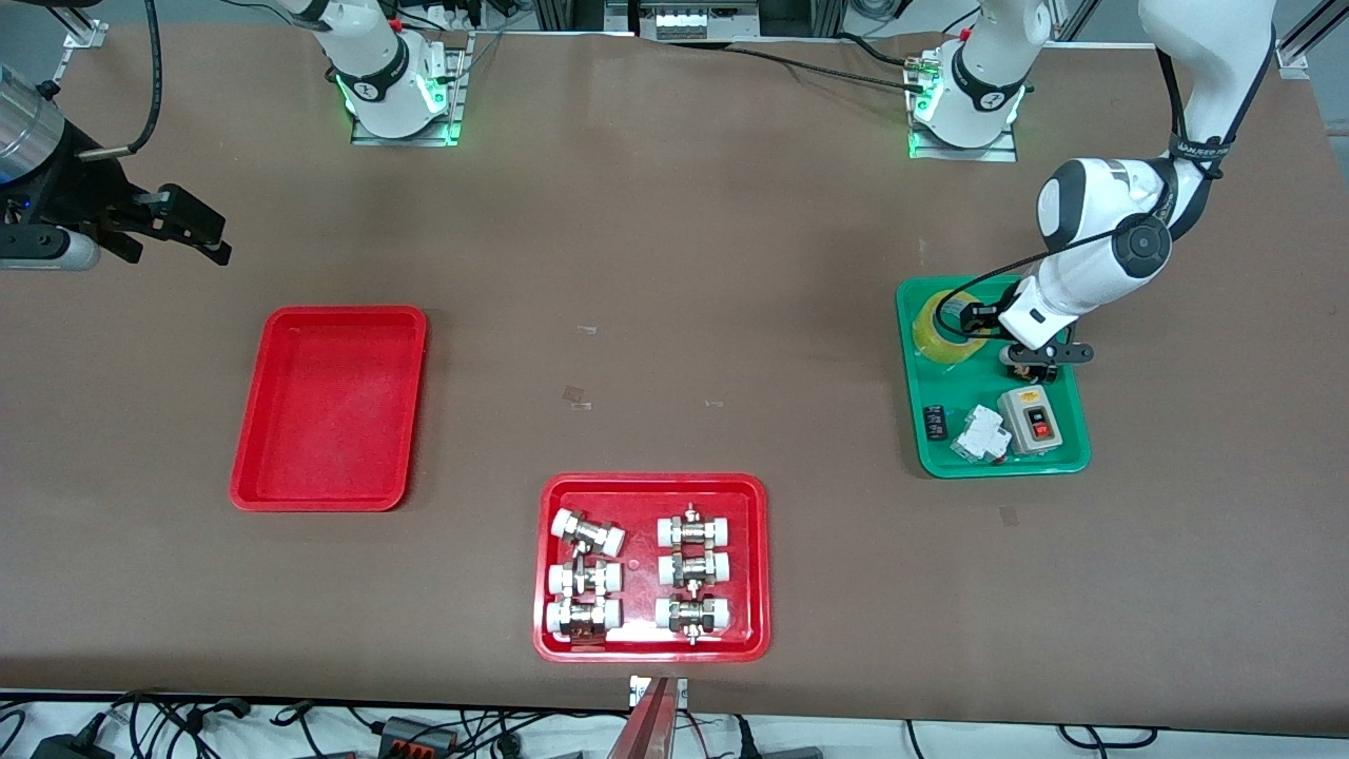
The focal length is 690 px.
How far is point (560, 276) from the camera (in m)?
1.18
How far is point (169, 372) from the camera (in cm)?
112.7
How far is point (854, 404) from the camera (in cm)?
110.6
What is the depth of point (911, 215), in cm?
121.4
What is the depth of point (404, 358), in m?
1.12
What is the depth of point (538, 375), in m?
1.12
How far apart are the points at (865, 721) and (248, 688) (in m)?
0.87
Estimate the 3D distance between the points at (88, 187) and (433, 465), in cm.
60.7
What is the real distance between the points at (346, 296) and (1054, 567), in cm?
120.9
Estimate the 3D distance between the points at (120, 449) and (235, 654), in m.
0.39
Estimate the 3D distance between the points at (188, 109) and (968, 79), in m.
1.40
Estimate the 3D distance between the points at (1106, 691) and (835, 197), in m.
0.87
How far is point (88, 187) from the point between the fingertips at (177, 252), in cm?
14.3
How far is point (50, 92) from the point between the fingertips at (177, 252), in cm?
19.7
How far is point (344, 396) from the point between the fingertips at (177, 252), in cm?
45.2
